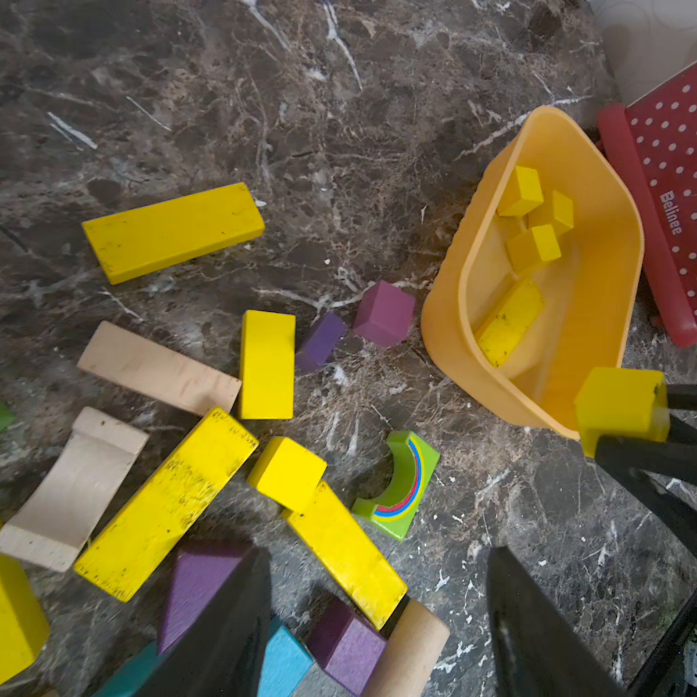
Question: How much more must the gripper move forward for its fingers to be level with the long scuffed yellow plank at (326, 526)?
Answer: About 4.0 in

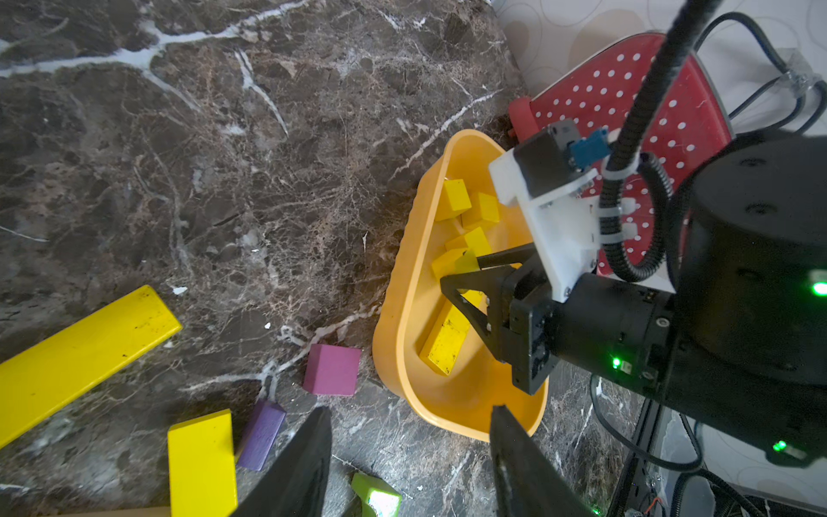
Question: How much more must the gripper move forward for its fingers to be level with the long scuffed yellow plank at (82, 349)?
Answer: About 1.9 in

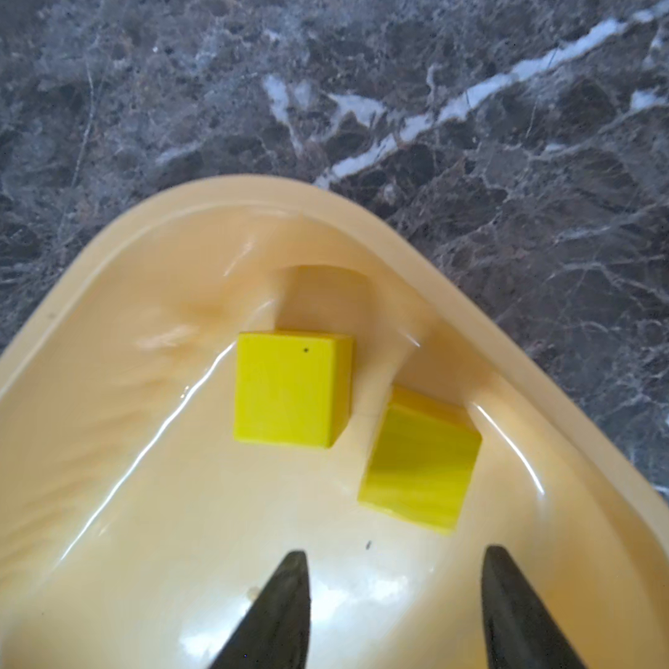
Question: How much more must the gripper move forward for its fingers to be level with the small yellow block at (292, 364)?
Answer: About 1.6 in

